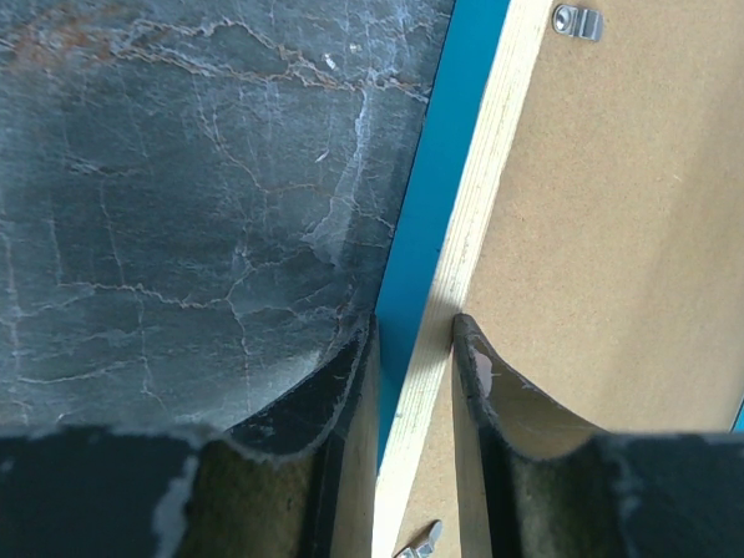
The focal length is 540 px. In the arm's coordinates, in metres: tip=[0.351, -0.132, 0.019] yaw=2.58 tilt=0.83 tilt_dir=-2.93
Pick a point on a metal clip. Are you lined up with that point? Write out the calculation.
Metal clip: pixel (578, 21)
Spot straight below the gripper: (416, 327)
Offset right in the picture: about 0.057 m
Offset up in the picture: about 0.081 m
Picture right, in the arm's axes = (cos(yaw), sin(yaw)) = (cos(2.58), sin(2.58)) = (-0.846, 0.533)
Picture up, in the arm's axes = (-sin(yaw), cos(yaw)) = (-0.533, -0.846)
Move = offset right * picture right + offset up * picture up = 0.057 * (-0.846, 0.533) + 0.081 * (-0.533, -0.846) = (-0.091, -0.038) m
New position = tip + move = (0.351, -0.132) + (-0.091, -0.038) = (0.260, -0.170) m
Length of the move = sqrt((-0.091)^2 + (-0.038)^2) = 0.099 m
Lined up (within 0.02 m)? 0.099 >= 0.02, so no
